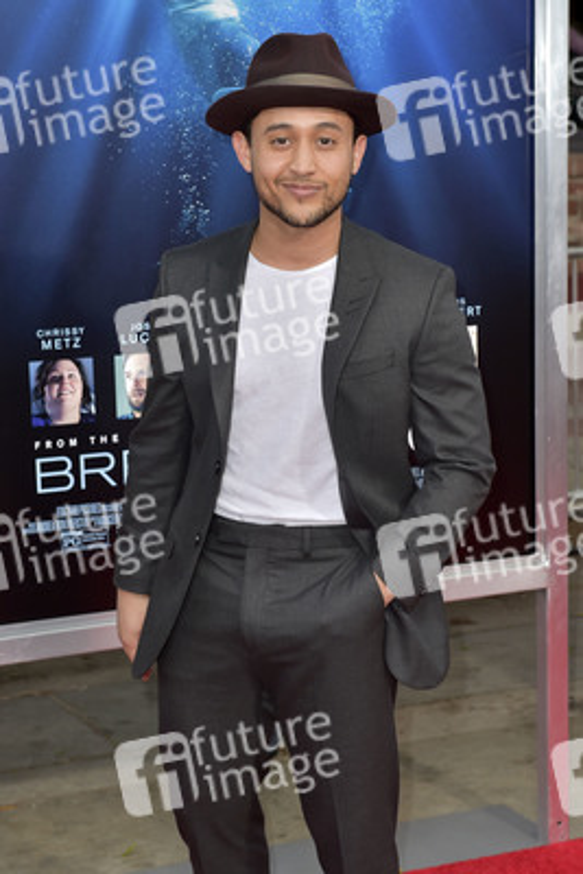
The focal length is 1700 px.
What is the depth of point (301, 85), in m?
2.383
